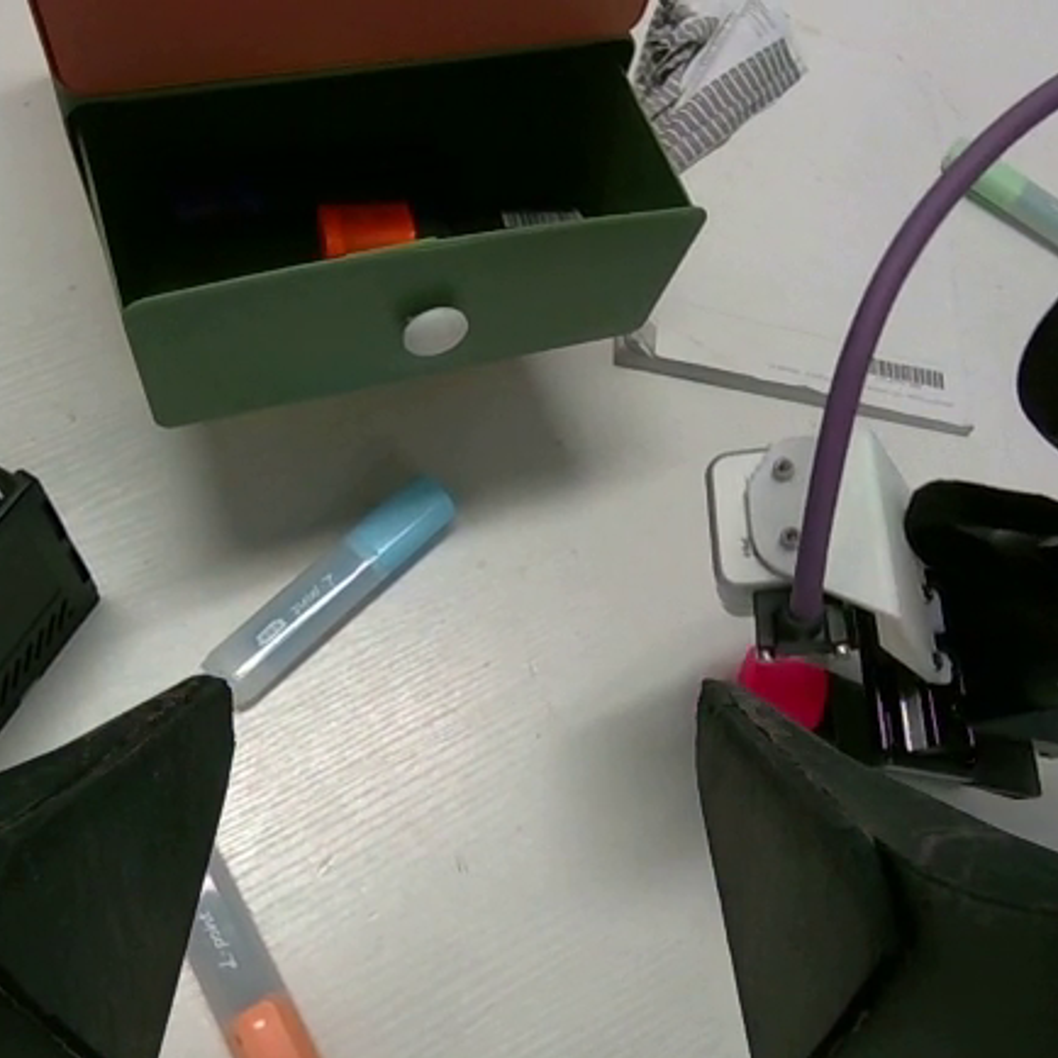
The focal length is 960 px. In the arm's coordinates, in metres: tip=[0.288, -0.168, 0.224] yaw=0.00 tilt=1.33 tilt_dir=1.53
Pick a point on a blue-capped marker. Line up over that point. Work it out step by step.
Blue-capped marker: pixel (330, 593)
Where the gripper would land: (369, 894)
Offset right in the image ~ -0.023 m
Offset up in the image ~ 0.109 m
Image right, in the arm's axes = (cos(yaw), sin(yaw)) = (cos(0.00), sin(0.00)) = (1.000, 0.000)
Image up, in the arm's axes = (-sin(yaw), cos(yaw)) = (0.000, 1.000)
Move = offset right * image right + offset up * image up = -0.023 * (1.000, 0.000) + 0.109 * (0.000, 1.000) = (-0.023, 0.109) m
New position = tip + move = (0.288, -0.168) + (-0.023, 0.109) = (0.265, -0.059) m
Distance to move = sqrt((-0.023)**2 + 0.109**2) = 0.111 m
Lined up already (within 0.02 m)? 0.111 >= 0.02, so no
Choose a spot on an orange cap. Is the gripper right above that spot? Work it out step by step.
Orange cap: pixel (257, 1025)
Where the gripper would land: (369, 894)
Offset right in the image ~ -0.034 m
Offset up in the image ~ -0.044 m
Image right, in the arm's axes = (cos(yaw), sin(yaw)) = (cos(0.00), sin(0.00)) = (1.000, 0.000)
Image up, in the arm's axes = (-sin(yaw), cos(yaw)) = (0.000, 1.000)
Move = offset right * image right + offset up * image up = -0.034 * (1.000, 0.000) + (-0.044) * (0.000, 1.000) = (-0.034, -0.044) m
New position = tip + move = (0.288, -0.168) + (-0.034, -0.044) = (0.254, -0.212) m
Distance to move = sqrt((-0.034)**2 + (-0.044)**2) = 0.056 m
Lined up (within 0.02 m)? 0.056 >= 0.02, so no
